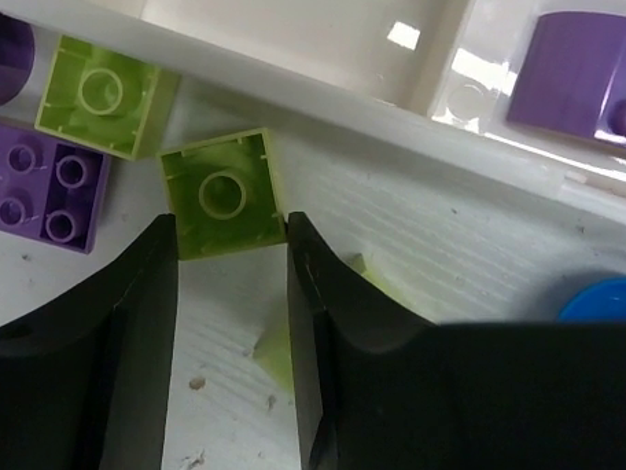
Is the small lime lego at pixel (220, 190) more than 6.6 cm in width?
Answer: no
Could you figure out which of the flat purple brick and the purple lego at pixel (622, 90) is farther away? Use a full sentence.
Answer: Of the pair the flat purple brick and the purple lego at pixel (622, 90), the one farther out is the flat purple brick.
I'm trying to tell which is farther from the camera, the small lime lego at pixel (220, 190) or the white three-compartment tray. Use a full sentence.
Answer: Comparing how far the small lime lego at pixel (220, 190) and the white three-compartment tray are from the camera, the farther is the small lime lego.
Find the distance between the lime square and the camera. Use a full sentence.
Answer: The distance from the camera to the lime square comes out to 15.4 cm.
